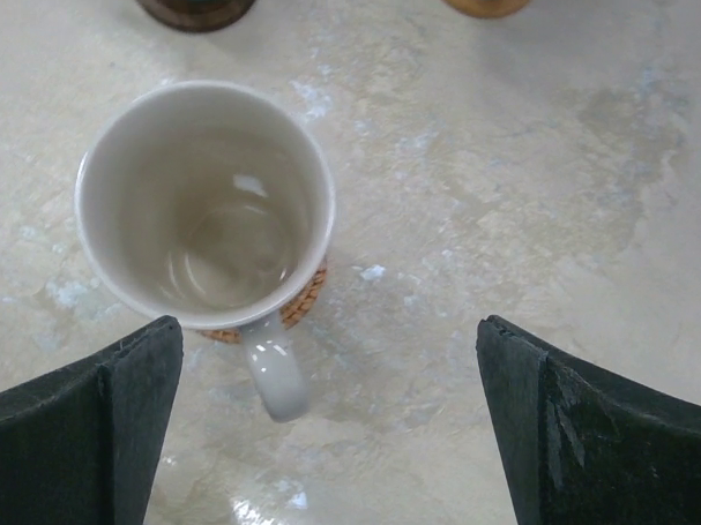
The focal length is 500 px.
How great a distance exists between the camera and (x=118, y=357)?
106 mm

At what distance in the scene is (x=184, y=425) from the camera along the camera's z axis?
300 millimetres

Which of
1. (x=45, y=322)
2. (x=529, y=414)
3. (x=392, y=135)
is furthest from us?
(x=392, y=135)

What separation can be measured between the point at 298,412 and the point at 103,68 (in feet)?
0.887

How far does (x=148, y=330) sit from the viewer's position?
126 mm

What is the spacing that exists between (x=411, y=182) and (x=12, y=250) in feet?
0.849

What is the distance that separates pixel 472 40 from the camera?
1.202 ft

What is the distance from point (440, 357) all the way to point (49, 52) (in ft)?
1.070

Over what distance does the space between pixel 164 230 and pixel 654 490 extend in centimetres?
24.4

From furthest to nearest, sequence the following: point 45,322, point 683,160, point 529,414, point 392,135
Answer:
point 683,160 → point 392,135 → point 45,322 → point 529,414

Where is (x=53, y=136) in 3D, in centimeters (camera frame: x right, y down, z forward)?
(-19.1, -8.1, 31.6)

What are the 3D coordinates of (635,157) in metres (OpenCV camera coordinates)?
(0.206, -0.076, 0.369)

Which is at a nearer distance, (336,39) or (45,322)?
(45,322)

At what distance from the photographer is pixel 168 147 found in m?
0.211

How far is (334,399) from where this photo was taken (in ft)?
1.031

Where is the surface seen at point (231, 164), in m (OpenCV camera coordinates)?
(-0.059, -0.048, 0.246)

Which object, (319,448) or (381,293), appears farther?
(381,293)

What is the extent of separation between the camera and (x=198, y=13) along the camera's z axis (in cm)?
33.5

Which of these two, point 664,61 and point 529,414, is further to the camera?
point 664,61

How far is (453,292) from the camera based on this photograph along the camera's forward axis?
335mm

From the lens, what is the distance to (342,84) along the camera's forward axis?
0.348 meters

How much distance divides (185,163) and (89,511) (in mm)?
171

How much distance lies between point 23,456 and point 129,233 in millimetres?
151
